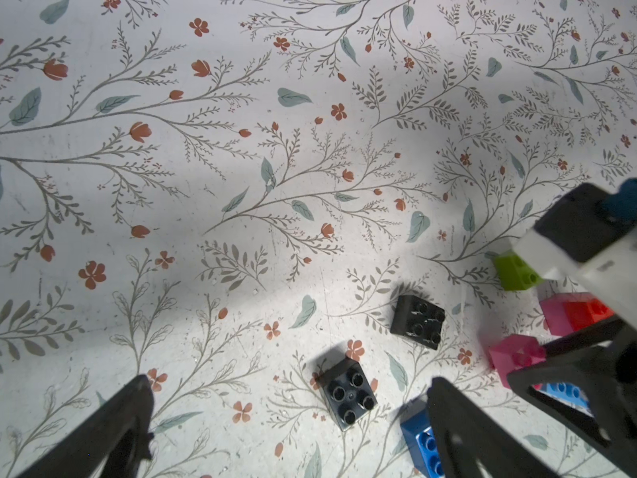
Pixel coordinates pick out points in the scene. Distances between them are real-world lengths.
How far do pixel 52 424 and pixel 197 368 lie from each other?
86mm

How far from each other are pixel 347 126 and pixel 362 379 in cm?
20.3

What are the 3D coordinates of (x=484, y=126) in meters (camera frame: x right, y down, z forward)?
(0.182, -0.117, 0.312)

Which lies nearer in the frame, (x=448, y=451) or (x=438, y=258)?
(x=448, y=451)

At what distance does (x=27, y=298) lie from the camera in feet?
0.512

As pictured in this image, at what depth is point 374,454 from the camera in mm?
206

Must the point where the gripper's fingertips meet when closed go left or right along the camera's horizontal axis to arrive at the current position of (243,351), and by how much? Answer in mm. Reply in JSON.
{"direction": "left", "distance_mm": 48}

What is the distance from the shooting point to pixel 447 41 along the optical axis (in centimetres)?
32.2

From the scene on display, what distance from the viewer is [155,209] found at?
191 millimetres

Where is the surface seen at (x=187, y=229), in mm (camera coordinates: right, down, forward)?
(-100, -7, 195)

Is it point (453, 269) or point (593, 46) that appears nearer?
point (453, 269)

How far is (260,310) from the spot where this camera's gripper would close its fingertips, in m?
0.111

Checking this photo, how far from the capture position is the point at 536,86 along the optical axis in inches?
13.87

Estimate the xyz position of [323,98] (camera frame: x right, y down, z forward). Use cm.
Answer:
(0.4, -12.4, 25.5)

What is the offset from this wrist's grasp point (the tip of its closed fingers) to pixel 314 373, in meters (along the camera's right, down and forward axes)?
(0.004, 0.045, 0.108)

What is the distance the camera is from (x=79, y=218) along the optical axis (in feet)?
0.570

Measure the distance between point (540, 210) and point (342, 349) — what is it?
0.266 meters

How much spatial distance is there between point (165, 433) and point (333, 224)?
0.184 metres

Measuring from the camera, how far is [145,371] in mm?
169

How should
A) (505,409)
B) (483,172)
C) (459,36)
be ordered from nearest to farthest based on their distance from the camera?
(505,409) → (483,172) → (459,36)

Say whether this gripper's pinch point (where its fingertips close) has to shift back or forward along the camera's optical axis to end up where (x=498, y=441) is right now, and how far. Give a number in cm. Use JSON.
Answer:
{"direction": "back", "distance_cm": 2.5}

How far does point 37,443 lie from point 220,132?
22.6cm

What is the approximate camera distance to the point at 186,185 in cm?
20.1

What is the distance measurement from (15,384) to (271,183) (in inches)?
8.09

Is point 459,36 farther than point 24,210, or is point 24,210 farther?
point 459,36

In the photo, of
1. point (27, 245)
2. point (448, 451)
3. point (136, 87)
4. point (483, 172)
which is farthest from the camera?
point (483, 172)

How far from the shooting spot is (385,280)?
0.237 metres
